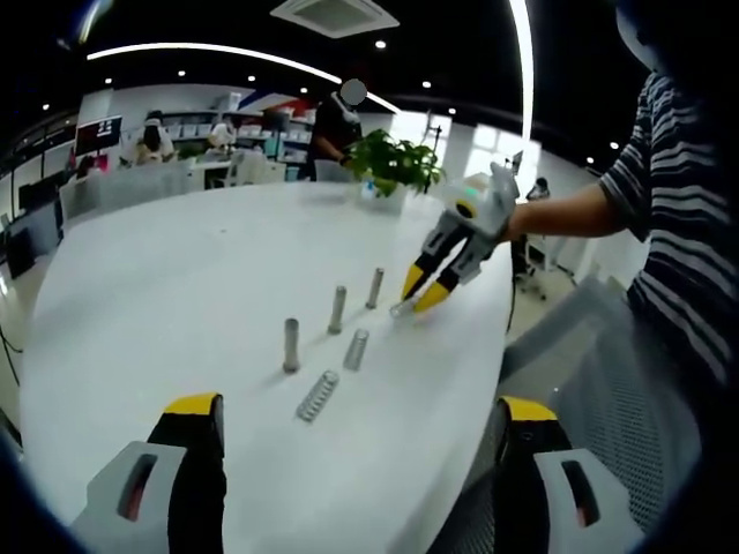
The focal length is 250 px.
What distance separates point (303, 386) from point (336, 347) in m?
0.06

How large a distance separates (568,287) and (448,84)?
417.2 centimetres

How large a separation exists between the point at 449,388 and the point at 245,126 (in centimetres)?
499.3

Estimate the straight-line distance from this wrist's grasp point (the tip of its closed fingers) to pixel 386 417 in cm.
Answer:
9.8

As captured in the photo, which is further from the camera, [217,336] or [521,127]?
[521,127]

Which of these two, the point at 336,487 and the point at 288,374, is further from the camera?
the point at 288,374

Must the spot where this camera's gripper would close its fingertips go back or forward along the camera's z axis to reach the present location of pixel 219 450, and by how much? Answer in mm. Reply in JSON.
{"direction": "back", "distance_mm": 49}

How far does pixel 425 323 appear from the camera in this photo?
329 millimetres

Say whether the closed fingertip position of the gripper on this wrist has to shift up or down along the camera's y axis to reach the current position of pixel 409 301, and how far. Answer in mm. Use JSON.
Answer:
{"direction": "up", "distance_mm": 38}

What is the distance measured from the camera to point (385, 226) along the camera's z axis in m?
0.73

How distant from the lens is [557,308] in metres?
0.25

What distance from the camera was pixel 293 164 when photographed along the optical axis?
4027 mm

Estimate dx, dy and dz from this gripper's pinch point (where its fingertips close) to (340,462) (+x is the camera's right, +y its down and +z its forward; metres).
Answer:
(-0.023, 0.074, 0.033)

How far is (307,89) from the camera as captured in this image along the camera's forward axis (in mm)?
3805

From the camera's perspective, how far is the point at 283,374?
211 mm

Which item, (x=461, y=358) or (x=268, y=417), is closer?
(x=268, y=417)

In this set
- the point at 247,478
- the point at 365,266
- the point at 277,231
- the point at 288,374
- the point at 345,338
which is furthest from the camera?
the point at 277,231

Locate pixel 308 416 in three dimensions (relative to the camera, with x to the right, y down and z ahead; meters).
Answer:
(-0.046, 0.106, 0.176)

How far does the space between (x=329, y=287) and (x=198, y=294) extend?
19.5 centimetres

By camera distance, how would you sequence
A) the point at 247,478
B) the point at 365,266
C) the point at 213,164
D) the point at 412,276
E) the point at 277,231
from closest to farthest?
1. the point at 247,478
2. the point at 412,276
3. the point at 365,266
4. the point at 277,231
5. the point at 213,164

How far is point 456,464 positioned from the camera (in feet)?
0.51

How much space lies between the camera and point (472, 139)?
3.81m

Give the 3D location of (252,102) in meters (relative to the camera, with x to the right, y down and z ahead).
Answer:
(-2.178, -3.535, 3.343)

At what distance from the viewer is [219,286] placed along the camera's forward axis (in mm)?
307

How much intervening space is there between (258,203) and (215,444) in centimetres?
81.6

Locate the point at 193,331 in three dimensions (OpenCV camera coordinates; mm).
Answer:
(-194, 52, 223)

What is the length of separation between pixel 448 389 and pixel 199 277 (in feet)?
1.23
